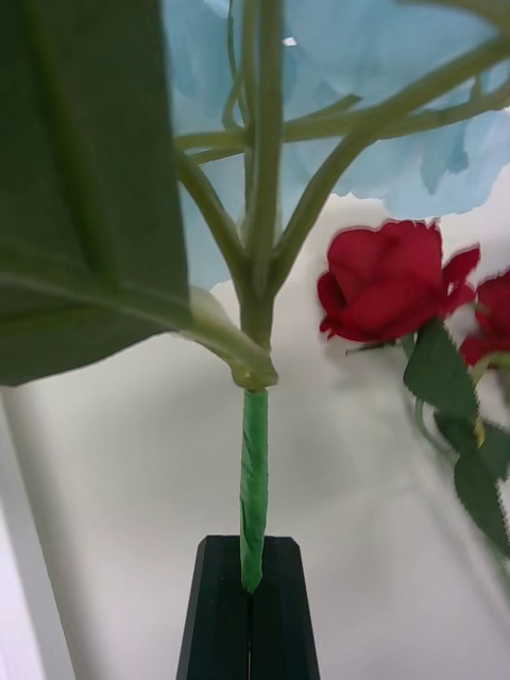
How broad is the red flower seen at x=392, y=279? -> 8.2 cm
